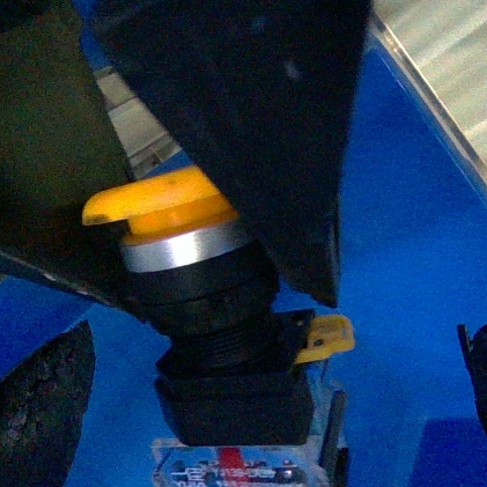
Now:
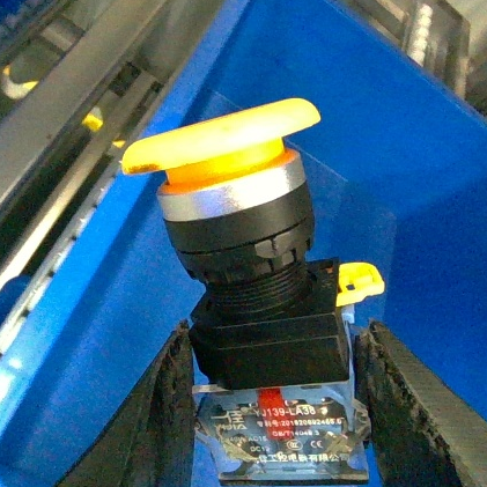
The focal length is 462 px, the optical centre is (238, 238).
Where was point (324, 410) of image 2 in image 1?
moved
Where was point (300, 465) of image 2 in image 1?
moved
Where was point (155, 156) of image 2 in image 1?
moved
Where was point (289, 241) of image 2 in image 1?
moved
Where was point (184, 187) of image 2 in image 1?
moved
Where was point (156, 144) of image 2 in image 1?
moved
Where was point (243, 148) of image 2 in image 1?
moved
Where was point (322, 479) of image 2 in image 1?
moved
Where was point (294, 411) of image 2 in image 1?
moved
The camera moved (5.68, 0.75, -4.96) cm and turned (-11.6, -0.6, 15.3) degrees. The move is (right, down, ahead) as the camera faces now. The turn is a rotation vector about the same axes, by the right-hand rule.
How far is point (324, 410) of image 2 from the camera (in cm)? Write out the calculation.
Same point in image 1: it moved, so can't triangulate
Depth ≈ 8.6 cm
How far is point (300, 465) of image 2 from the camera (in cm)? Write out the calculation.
Same point in image 1: it moved, so can't triangulate
Depth ≈ 9.2 cm
